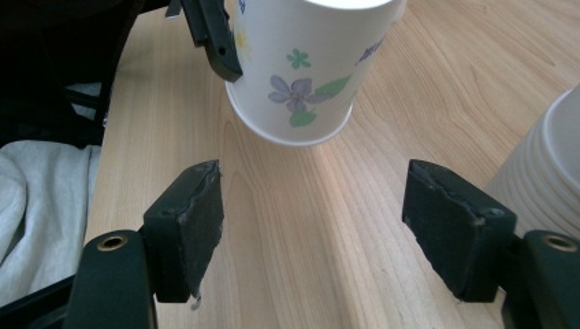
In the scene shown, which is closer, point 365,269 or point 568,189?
point 568,189

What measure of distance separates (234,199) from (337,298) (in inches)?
4.03

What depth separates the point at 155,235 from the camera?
0.067m

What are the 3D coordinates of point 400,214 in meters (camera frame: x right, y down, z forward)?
(0.075, 0.034, 0.201)

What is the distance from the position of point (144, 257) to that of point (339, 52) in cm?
8.6

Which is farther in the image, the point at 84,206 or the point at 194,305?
the point at 84,206

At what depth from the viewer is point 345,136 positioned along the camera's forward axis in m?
0.245

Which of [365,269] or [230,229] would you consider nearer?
[365,269]

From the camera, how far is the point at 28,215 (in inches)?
9.44

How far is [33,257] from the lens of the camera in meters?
0.218

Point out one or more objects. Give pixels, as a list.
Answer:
- held cup (308, 76)

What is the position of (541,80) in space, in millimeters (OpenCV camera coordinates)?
(209, -70, 245)

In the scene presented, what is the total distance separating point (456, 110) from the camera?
24.2cm

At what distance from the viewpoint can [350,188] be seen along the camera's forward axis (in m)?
0.218

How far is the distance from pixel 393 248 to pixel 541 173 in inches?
3.82

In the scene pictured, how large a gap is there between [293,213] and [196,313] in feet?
0.295

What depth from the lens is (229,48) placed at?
0.126 meters

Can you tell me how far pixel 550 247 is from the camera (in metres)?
0.061
